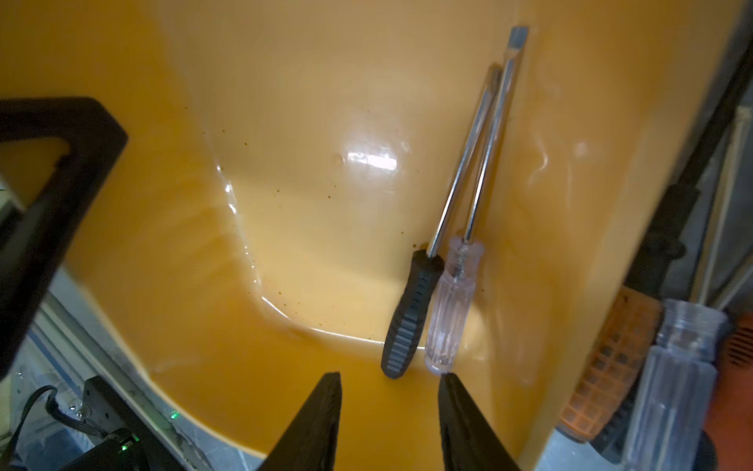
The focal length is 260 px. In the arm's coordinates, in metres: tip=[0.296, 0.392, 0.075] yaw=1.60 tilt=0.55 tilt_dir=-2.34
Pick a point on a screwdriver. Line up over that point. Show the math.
Screwdriver: pixel (427, 263)
Spot straight below the gripper: (414, 342)
Offset right in the image ≈ 0.007 m
Offset up in the image ≈ 0.037 m
Image right, in the arm's axes = (cos(yaw), sin(yaw)) = (cos(1.60), sin(1.60)) = (-0.029, 1.000)
Image up, in the arm's axes = (-sin(yaw), cos(yaw)) = (-1.000, -0.029)
Move = offset right × image right + offset up × image up = 0.007 × (-0.029, 1.000) + 0.037 × (-1.000, -0.029) = (-0.037, 0.006) m
New position = tip + move = (0.296, 0.392) + (-0.037, 0.006) = (0.259, 0.398) m
Length of the move = √((-0.037)² + 0.006²) = 0.037 m
Lined up to begin with (within 0.02 m)? 0.037 ≥ 0.02, so no
